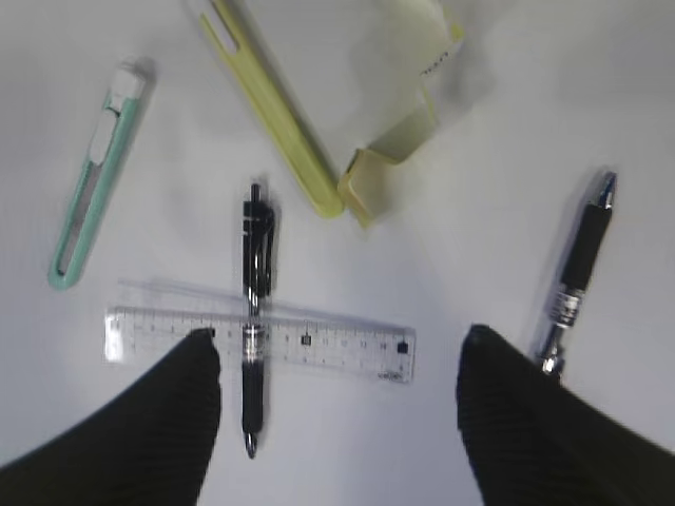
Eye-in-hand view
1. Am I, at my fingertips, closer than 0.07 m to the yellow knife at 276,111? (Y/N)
N.
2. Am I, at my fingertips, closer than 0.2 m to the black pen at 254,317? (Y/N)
Y.
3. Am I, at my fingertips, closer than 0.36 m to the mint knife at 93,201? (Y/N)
Y.
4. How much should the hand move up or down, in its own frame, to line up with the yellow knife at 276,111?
0.023 m up.
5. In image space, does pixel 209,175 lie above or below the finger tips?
Above.
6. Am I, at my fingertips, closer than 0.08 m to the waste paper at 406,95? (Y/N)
N.
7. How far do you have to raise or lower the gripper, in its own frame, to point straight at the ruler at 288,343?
0.092 m down.
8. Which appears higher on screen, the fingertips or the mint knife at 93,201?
The mint knife at 93,201.
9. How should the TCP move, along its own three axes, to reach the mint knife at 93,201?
0.129 m left, 0.029 m down, 0.171 m forward.
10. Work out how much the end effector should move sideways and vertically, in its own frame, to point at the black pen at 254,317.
0.040 m left, 0.080 m down.
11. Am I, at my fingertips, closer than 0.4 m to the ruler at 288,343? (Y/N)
Y.
